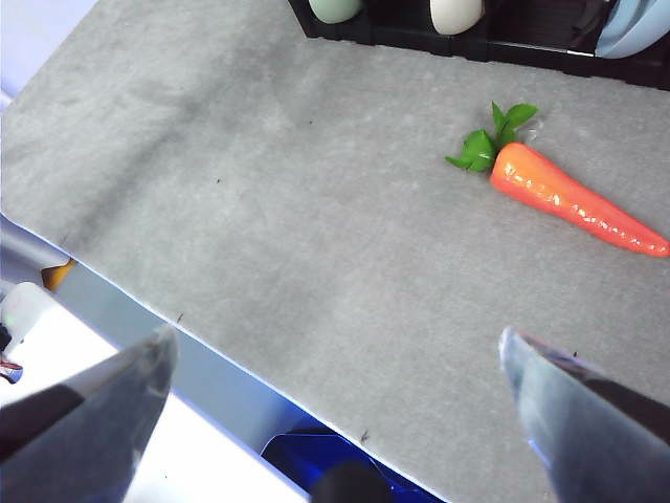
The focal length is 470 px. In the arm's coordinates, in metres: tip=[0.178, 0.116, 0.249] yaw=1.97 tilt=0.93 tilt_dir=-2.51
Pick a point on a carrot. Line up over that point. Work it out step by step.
Carrot: at (525, 175)
Spot straight below the gripper: (441, 451)
Gap right in the picture ≈ 0.088 m
Gap up in the picture ≈ 0.192 m
Picture right, in the arm's axes = (cos(yaw), sin(yaw)) = (cos(1.97), sin(1.97)) = (-0.389, 0.921)
Picture up, in the arm's axes = (-sin(yaw), cos(yaw)) = (-0.921, -0.389)
Move = gap right × picture right + gap up × picture up = 0.088 × (-0.389, 0.921) + 0.192 × (-0.921, -0.389) = (-0.211, 0.006) m
New position = tip + move = (0.178, 0.116) + (-0.211, 0.006) = (-0.033, 0.122) m
Length of the move = √((-0.211)² + 0.006²) = 0.211 m
Already lined up (within 0.02 m)? 0.211 ≥ 0.02, so no
